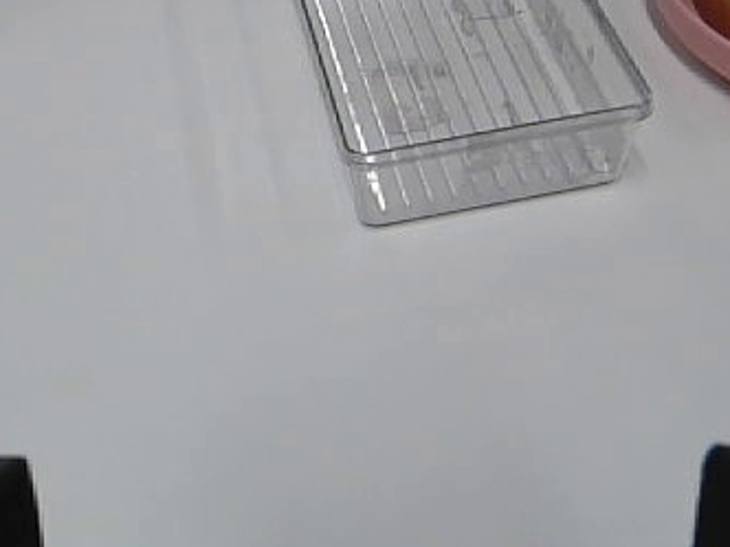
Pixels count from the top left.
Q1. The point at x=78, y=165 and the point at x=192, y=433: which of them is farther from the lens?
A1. The point at x=78, y=165.

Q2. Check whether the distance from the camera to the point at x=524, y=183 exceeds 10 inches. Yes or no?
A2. Yes.

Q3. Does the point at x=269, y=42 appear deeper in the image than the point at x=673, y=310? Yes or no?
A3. Yes.

